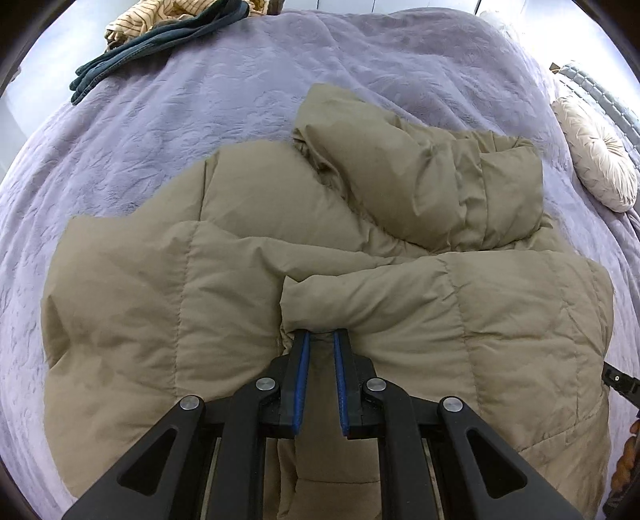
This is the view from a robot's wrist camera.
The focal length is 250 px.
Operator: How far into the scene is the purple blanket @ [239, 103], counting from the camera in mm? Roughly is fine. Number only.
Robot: 209
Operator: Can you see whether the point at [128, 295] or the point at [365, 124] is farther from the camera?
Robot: point at [365, 124]
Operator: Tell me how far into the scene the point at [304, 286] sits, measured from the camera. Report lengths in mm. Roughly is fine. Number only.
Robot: 104
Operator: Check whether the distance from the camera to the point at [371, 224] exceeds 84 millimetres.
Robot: yes
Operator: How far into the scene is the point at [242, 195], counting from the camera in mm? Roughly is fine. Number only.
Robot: 117
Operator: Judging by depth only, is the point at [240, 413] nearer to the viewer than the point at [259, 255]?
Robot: yes
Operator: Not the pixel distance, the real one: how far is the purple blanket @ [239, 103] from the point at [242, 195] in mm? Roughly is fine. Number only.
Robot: 176
